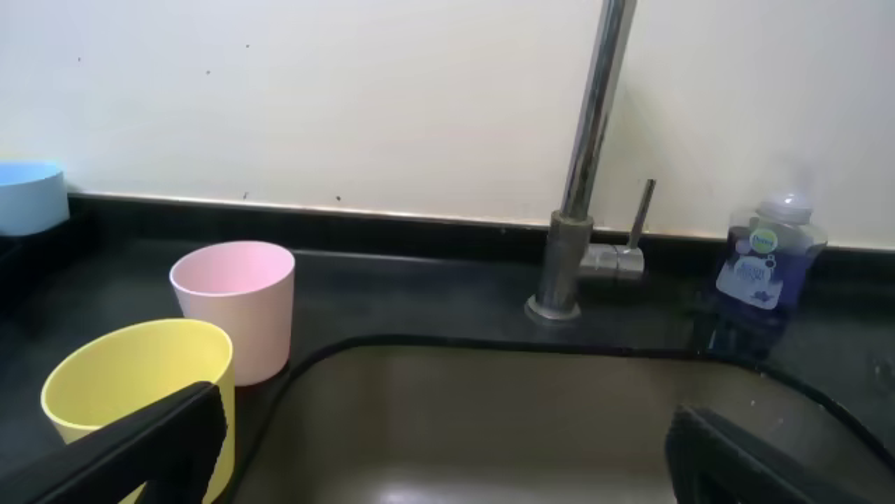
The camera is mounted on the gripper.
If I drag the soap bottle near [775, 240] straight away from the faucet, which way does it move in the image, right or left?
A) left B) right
B) right
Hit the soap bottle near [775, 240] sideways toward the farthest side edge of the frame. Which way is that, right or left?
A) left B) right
A) left
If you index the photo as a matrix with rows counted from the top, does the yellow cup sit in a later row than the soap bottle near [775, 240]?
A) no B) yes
B) yes
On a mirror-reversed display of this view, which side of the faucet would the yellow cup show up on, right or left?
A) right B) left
A) right
